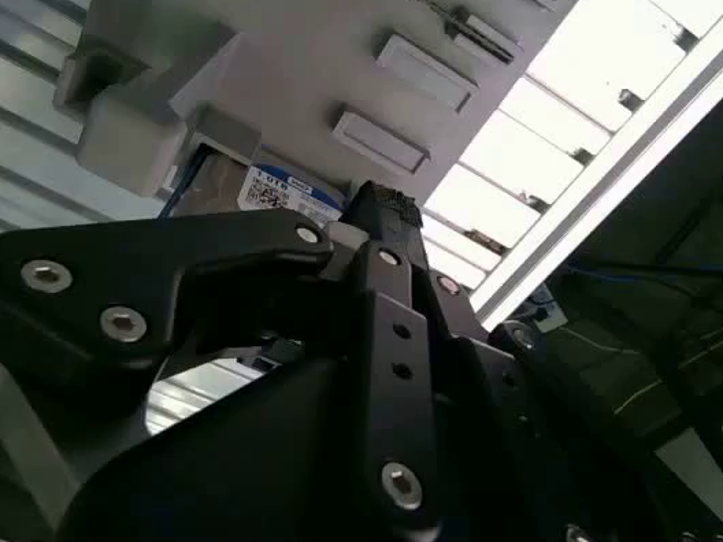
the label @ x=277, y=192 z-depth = 28.7cm
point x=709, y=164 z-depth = 119.8cm
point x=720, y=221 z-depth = 125.0cm
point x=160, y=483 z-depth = 5.9cm
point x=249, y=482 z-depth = 6.5cm
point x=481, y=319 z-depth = 40.8cm
